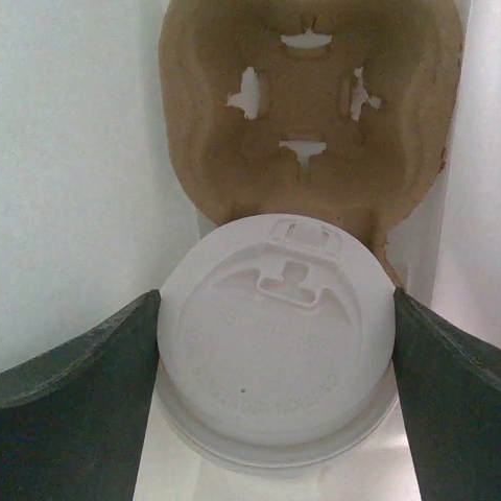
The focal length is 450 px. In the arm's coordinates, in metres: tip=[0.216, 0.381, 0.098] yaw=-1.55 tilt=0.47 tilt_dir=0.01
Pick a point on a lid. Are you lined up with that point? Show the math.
Lid: pixel (276, 320)
Going straight down, the gripper lands at: (276, 301)
Gap right in the image ~ 0.000 m
Gap up in the image ~ -0.006 m
Image right, in the arm's axes = (cos(yaw), sin(yaw)) = (cos(-1.55), sin(-1.55)) = (0.021, -1.000)
Image up, in the arm's axes = (-sin(yaw), cos(yaw)) = (1.000, 0.021)
Move = gap right * image right + gap up * image up = 0.000 * (0.021, -1.000) + (-0.006) * (1.000, 0.021) = (-0.006, 0.000) m
New position = tip + move = (0.216, 0.381) + (-0.006, 0.000) = (0.210, 0.381) m
Length of the move = sqrt((-0.006)**2 + 0.000**2) = 0.006 m
Lined up (within 0.02 m)? 0.006 < 0.02, so yes
